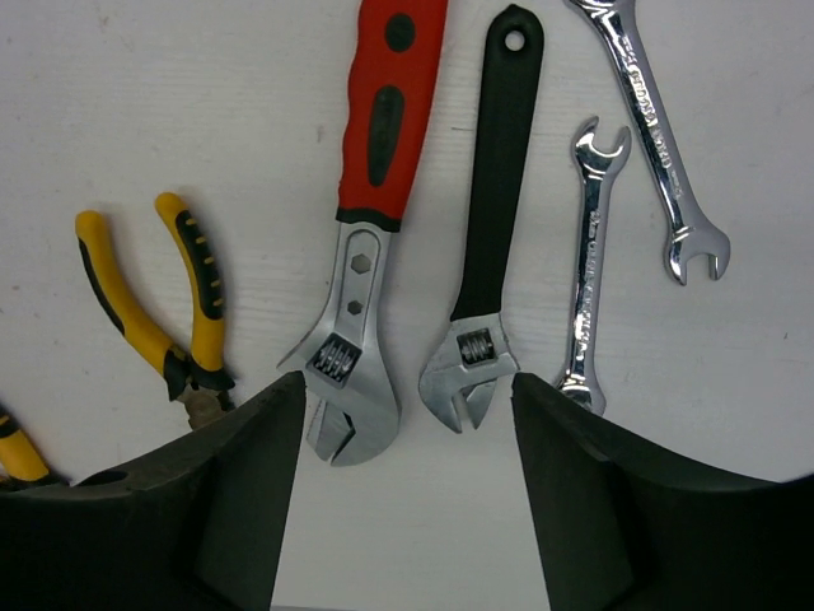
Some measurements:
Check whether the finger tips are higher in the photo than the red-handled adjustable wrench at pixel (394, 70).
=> No.
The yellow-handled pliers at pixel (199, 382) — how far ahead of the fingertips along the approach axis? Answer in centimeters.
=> 5.3 centimeters.
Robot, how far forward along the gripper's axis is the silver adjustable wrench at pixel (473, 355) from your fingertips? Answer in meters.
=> 0.060 meters.
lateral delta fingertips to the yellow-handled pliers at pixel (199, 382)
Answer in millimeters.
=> Left 101 millimeters.
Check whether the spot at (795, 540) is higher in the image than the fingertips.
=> No.
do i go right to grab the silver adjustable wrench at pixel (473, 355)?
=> Yes.
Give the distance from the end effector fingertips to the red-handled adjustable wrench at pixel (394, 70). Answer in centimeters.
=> 12.9 centimeters.
